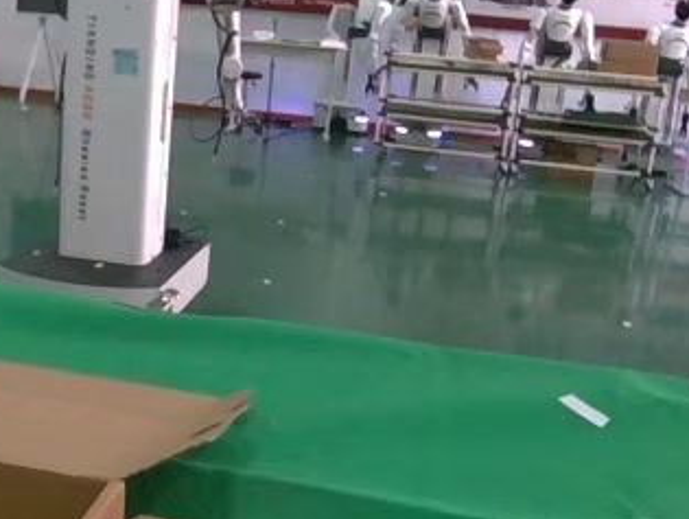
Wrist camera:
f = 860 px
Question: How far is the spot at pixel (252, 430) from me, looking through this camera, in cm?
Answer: The depth is 60.3 cm.

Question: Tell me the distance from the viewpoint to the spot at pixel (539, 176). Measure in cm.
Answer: It's roughly 600.2 cm from the lens.

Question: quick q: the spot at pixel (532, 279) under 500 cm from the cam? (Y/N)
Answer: Y

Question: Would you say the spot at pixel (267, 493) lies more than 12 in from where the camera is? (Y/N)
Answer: Y

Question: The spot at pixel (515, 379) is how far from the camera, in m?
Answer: Around 0.741 m.

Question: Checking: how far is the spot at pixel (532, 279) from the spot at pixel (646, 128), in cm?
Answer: roughly 263.8 cm

